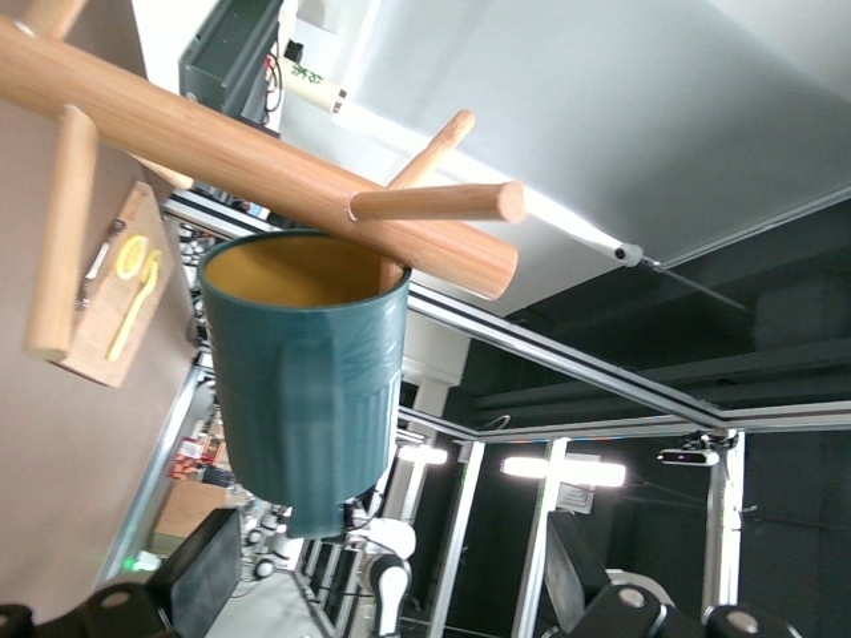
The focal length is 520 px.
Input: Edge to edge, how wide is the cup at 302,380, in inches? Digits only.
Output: 2.7
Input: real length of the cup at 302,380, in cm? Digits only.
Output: 11.8
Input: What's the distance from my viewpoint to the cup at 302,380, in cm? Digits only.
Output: 17.1
